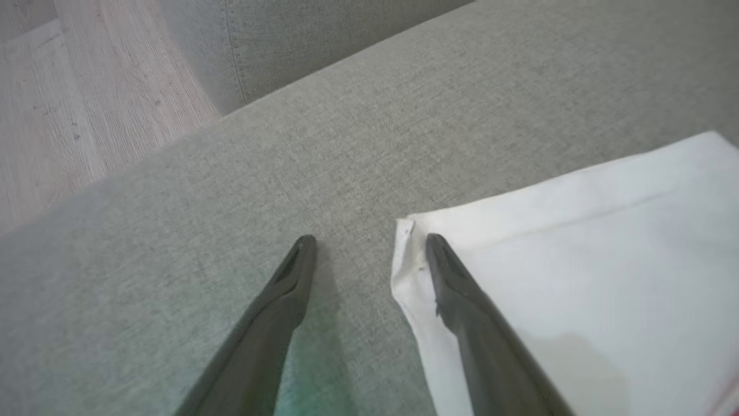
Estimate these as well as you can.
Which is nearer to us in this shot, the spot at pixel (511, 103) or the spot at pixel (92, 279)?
When the spot at pixel (511, 103) and the spot at pixel (92, 279) are compared by distance to the camera, the closer is the spot at pixel (92, 279).
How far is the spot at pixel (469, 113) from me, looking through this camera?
Relative to the camera, the spot at pixel (469, 113) sits at a depth of 4.7 inches.
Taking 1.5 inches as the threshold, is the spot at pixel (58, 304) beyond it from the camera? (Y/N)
Y
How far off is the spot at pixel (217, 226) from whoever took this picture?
The z-distance from the camera to the spot at pixel (217, 226) is 4.2 inches.
